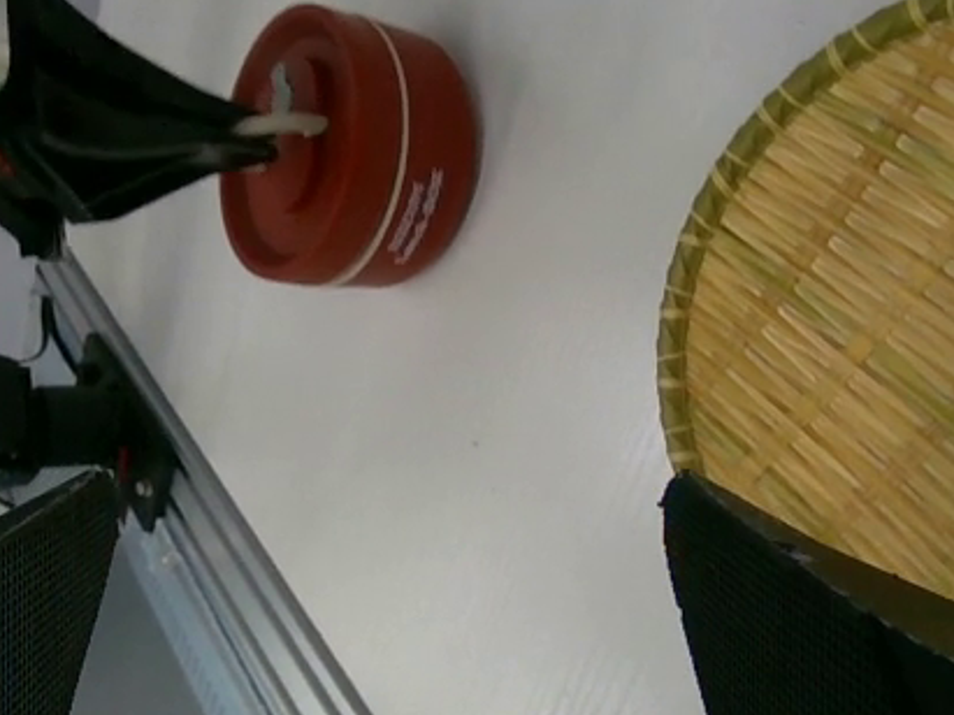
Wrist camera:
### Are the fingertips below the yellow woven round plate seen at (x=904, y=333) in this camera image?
yes

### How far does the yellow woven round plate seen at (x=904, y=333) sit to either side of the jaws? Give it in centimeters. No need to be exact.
right by 13

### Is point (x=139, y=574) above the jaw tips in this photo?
no

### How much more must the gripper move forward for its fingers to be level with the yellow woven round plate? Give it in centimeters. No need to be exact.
7

